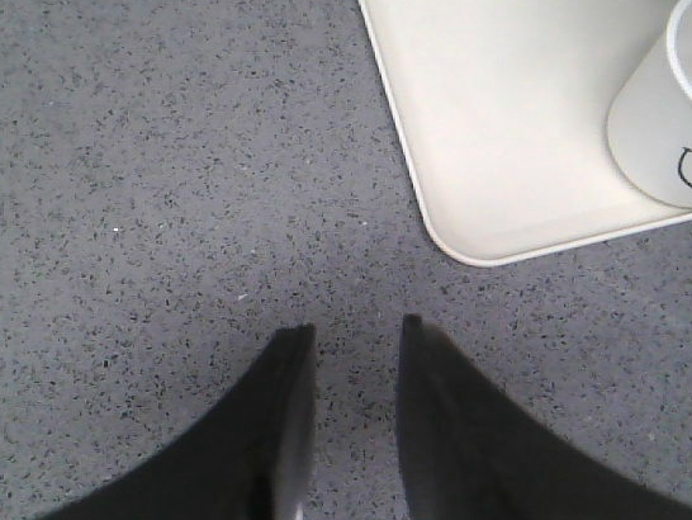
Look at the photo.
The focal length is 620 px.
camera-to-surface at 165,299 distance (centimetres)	34
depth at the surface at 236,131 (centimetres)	37
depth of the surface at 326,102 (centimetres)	37
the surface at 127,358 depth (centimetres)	33
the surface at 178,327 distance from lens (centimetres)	34
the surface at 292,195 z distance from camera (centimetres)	36
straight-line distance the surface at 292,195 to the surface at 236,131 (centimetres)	5
